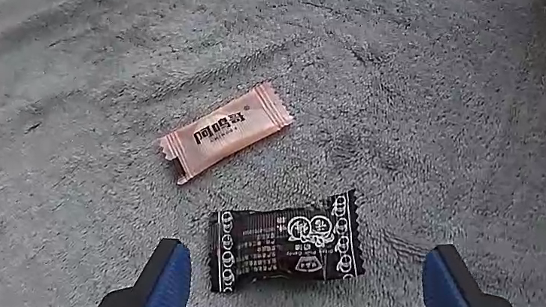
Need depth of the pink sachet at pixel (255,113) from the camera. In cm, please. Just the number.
17.1
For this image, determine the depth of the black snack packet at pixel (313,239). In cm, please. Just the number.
13.8
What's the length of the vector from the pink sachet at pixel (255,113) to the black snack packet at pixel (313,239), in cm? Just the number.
5.5
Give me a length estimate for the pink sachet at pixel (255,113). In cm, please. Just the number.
4.6
